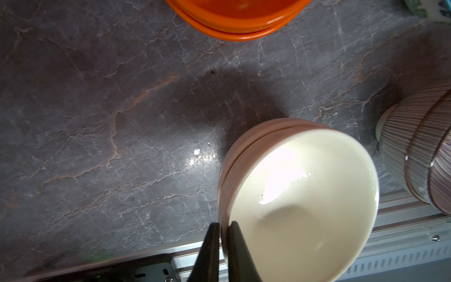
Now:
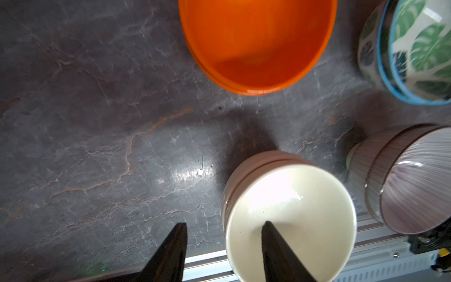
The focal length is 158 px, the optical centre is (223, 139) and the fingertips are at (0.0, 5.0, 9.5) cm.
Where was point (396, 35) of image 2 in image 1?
out of view
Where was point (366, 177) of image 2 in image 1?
[407, 146]
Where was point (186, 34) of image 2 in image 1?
out of view
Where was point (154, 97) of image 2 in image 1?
[132, 65]
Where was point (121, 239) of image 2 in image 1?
[120, 225]
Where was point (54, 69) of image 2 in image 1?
[13, 40]
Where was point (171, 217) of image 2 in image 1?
[169, 202]
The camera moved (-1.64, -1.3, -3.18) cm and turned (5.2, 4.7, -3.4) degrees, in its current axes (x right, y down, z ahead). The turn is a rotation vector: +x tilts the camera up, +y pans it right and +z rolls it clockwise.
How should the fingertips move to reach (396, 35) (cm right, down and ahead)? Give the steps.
Same point in image 1: out of view, so can't triangulate
Estimated depth ≈ 17.3 cm
Right of the camera ≈ 19.0 cm
Down from the camera ≈ -10.7 cm
Offset = (right, down, depth) - fingertips = (19.0, -10.7, 17.3) - (0.0, 5.0, 9.5) = (19.0, -15.7, 7.8) cm
Is that point where the fingertips would close? no
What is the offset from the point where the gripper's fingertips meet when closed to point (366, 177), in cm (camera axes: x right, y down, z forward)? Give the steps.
Same point in image 1: (407, 146)
Lens distortion: small
Without the rotation = (407, 146) rotated by (-5.2, -4.7, 3.4) degrees = (380, 169)
Parallax in x = 380 - 366 = 14 px
Pixels from centre = 380 - 223 = 157 px
Depth = (focal length × move right - pixels from centre × move ahead) / parallax = (158 × (-1.64) - 157 × (-3.18)) / 14 = (-259.12 - (-499.26)) / 14 = 240.14 / 14 = 17.2 cm
Right of the camera ≈ 15.5 cm
Down from the camera ≈ 3.9 cm
Offset = (right, down, depth) - fingertips = (15.5, 3.9, 17.2) - (0.0, 5.0, 9.5) = (15.5, -1.1, 7.7) cm
Is that point where the fingertips would close? no
